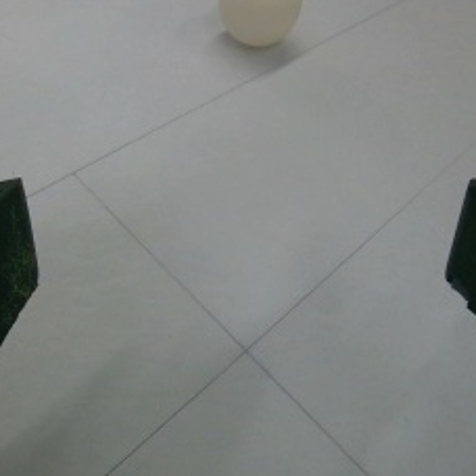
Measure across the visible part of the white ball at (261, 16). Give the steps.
Physical size: about 3.5 cm
Edges: (222, 16), (297, 16)
Size in pixels = 297 - 222 = 75 px
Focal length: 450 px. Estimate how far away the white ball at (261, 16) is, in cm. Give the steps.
Depth = focal length * physical size / size in pixels = 450 * 3.5 / 75 = 21.0 cm
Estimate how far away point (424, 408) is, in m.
0.13
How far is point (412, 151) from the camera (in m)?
0.19
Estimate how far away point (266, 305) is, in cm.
14.4
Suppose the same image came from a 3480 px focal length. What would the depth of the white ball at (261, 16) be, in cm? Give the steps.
Depth = focal length * physical size / size in pixels = 3480 * 3.5 / 75 = 162.4 cm
